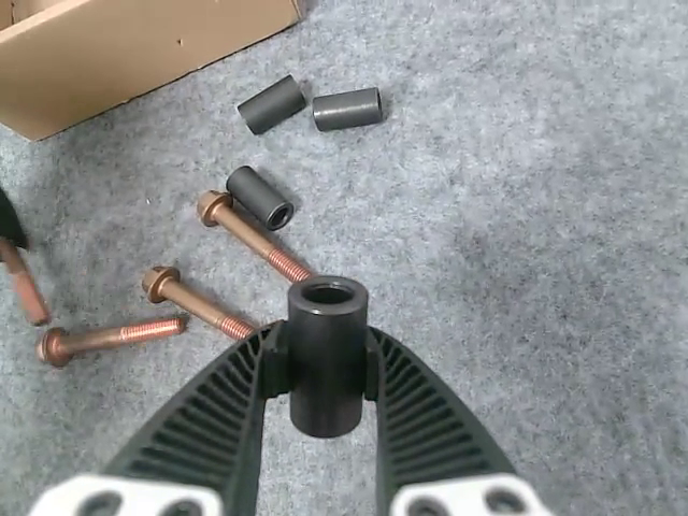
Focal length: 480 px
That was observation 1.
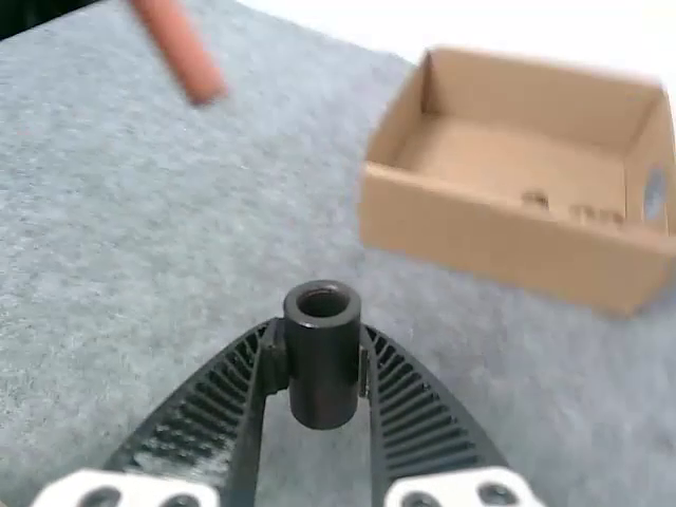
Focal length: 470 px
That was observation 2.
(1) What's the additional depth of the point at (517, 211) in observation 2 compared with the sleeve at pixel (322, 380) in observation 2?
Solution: roughly 158 millimetres
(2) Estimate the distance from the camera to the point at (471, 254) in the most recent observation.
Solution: roughly 318 millimetres
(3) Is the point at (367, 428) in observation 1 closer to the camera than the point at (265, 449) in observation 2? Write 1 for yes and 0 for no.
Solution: 1
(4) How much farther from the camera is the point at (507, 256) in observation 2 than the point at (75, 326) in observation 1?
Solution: 47 millimetres
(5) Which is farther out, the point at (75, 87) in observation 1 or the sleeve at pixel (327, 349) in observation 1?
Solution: the point at (75, 87) in observation 1
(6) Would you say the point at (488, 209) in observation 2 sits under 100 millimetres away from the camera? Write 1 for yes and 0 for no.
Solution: 0
